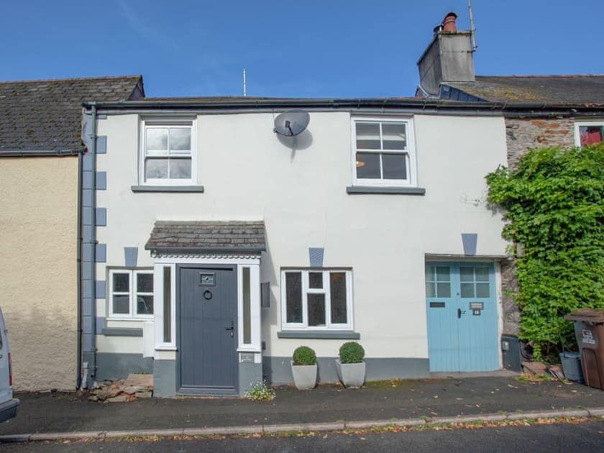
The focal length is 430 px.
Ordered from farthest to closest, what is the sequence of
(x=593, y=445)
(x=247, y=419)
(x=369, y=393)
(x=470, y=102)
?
(x=470, y=102)
(x=369, y=393)
(x=247, y=419)
(x=593, y=445)

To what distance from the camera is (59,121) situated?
380 inches

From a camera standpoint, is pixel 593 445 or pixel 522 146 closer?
pixel 593 445

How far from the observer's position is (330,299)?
8.76 metres

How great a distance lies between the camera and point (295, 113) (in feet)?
28.7

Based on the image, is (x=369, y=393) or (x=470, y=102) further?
(x=470, y=102)

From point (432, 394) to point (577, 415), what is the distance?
2145 mm

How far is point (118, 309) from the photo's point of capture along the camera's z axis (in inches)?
347

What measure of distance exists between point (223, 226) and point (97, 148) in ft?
10.3

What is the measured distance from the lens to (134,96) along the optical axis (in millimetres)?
10750

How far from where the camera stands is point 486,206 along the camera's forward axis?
9023 millimetres

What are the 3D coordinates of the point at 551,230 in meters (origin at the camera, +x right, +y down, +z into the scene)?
(4.97, 0.08, 8.55)

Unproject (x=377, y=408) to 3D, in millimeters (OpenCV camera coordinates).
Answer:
(1190, 2886, 6816)

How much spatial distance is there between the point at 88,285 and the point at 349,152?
5.94 meters

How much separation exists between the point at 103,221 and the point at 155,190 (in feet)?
3.96

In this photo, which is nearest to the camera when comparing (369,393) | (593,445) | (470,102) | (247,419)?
(593,445)

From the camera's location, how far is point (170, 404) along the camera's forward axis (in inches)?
285

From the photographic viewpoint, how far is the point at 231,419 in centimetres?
645

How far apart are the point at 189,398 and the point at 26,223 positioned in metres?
4.81

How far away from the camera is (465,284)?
9266 millimetres

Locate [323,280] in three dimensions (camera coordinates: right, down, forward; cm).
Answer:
(45, 110, 880)

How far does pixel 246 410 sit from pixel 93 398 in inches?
114
